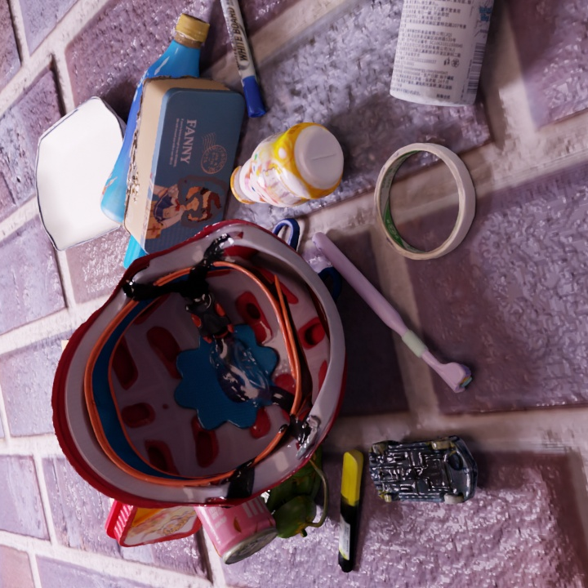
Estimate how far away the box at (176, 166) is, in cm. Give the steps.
Edge pixels: (188, 77), (156, 252)
Physical span: about 17.3 cm
Span in the image = sqrt((188 - 156)^2 + (252 - 77)^2) = 178 px
Focal length: about 750 px
Distance = focal length * physical span / span in the image = 750 * 17.3 / 178 = 72.9 cm
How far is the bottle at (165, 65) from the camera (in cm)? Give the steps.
Edge pixels: (199, 18), (101, 210)
Physical span: about 21.9 cm
Span in the image = sqrt((199 - 101)^2 + (210 - 18)^2) = 216 px
Distance = focal length * physical span / span in the image = 750 * 21.9 / 216 = 76.0 cm
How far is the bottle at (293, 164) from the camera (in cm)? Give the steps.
Edge pixels: (232, 195), (342, 148)
Physical span: about 10.1 cm
Span in the image = sqrt((342 - 232)^2 + (195 - 148)^2) = 120 px
Distance = focal length * physical span / span in the image = 750 * 10.1 / 120 = 63.1 cm
